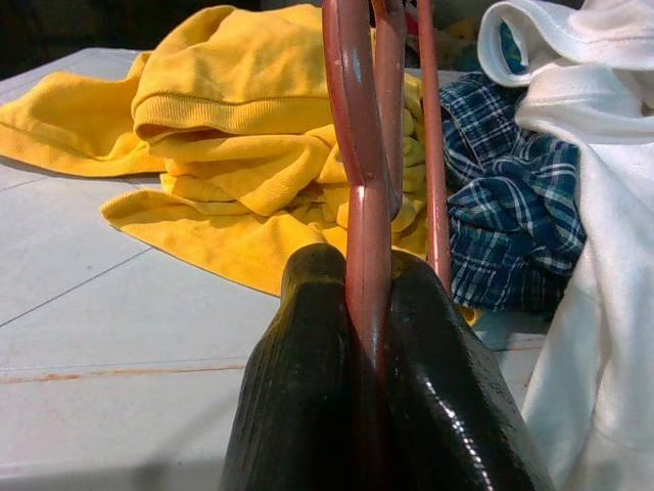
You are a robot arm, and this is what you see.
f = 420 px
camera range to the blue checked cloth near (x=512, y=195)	6.5 in.
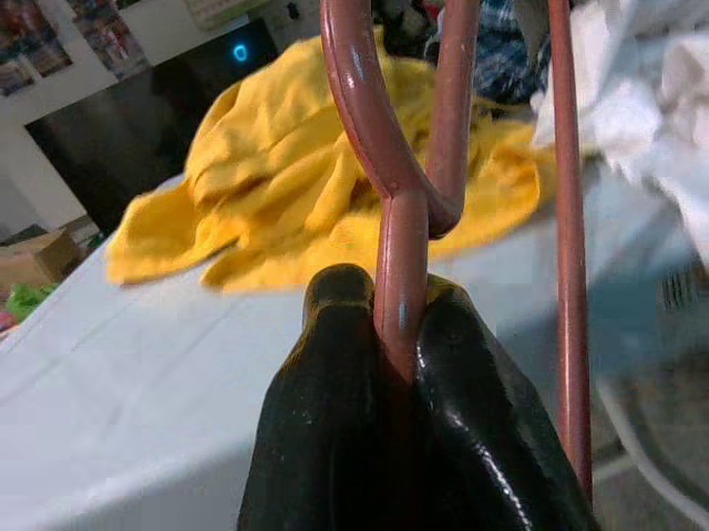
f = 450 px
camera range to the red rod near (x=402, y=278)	2.7 in.
